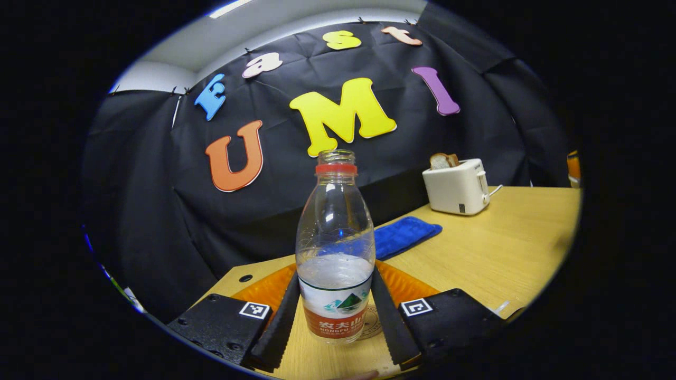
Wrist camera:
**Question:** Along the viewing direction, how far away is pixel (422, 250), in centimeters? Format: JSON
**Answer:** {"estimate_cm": 31.2}

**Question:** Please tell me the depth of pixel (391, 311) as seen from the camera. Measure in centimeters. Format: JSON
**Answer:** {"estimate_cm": 6.2}

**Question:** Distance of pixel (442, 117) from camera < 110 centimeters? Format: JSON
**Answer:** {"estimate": true}

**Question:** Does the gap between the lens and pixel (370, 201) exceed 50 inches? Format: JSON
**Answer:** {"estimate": false}

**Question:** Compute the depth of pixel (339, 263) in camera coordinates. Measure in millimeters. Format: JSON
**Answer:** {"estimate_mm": 92}

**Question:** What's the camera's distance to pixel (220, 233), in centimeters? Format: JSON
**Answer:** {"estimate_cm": 54.3}

